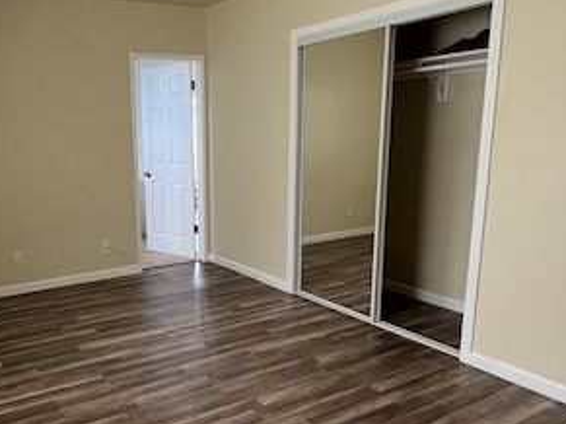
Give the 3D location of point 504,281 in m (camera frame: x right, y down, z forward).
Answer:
(1.14, 0.38, 3.03)

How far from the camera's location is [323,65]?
14.5ft

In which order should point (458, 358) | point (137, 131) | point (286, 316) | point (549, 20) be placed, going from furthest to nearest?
1. point (137, 131)
2. point (286, 316)
3. point (458, 358)
4. point (549, 20)

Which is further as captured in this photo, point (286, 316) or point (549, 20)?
point (286, 316)

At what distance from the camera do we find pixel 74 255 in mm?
4337

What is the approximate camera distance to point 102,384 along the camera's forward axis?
2640 millimetres

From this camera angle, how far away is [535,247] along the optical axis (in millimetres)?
2901

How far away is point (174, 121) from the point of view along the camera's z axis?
516 centimetres

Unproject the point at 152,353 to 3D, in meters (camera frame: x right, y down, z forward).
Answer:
(-0.86, 0.91, 3.07)

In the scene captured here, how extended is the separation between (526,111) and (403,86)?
60.7 inches

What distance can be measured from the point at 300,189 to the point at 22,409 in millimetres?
2669

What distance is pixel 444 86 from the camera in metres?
4.08

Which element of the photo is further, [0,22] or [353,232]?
[353,232]

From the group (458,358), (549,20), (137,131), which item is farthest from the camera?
(137,131)

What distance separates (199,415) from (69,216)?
8.47 ft

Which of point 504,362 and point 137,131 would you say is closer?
point 504,362

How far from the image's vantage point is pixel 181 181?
5203mm

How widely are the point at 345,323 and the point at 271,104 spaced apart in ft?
6.19

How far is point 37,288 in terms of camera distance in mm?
4122

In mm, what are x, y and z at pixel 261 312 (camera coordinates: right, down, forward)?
(-210, 783, 3898)

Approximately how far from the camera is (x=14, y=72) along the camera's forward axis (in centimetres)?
379

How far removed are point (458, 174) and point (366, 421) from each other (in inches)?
86.7

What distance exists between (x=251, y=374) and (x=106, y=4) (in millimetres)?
3379
